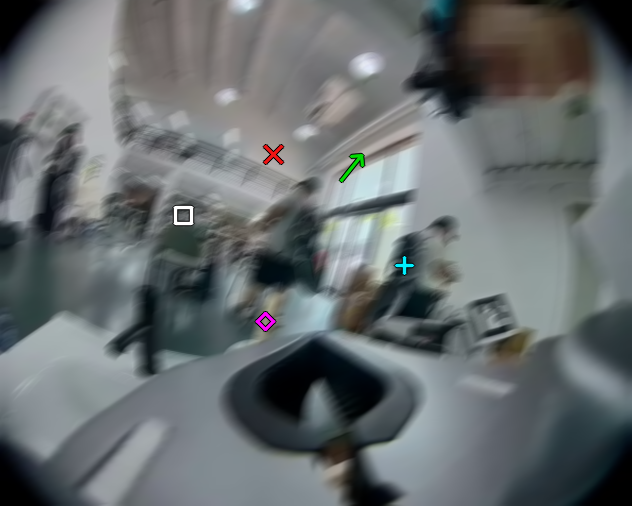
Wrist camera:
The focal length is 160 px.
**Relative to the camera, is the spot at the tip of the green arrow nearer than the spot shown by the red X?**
Yes.

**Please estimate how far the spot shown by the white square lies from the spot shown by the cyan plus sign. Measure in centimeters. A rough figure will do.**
639 centimeters.

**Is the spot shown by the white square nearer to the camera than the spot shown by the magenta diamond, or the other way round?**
The spot shown by the magenta diamond.

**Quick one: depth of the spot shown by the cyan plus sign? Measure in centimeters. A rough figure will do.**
131 centimeters.

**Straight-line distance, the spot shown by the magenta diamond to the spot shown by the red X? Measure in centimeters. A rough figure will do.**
702 centimeters.

